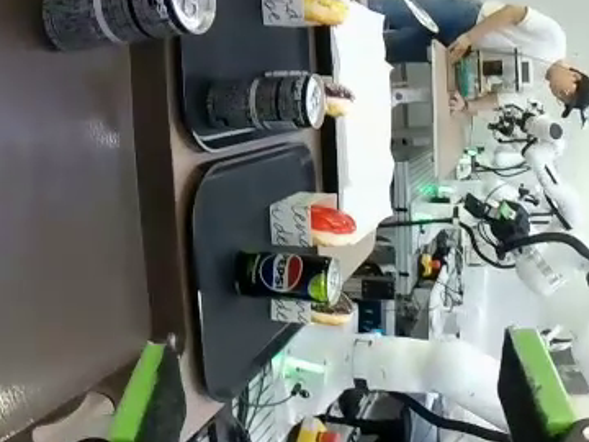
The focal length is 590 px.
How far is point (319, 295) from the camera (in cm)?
60.9
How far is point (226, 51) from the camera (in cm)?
63.3
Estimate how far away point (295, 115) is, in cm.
55.6
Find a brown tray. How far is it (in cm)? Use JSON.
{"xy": [12, 221], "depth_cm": 35.4}
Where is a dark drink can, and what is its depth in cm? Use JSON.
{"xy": [270, 100], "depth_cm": 55.9}
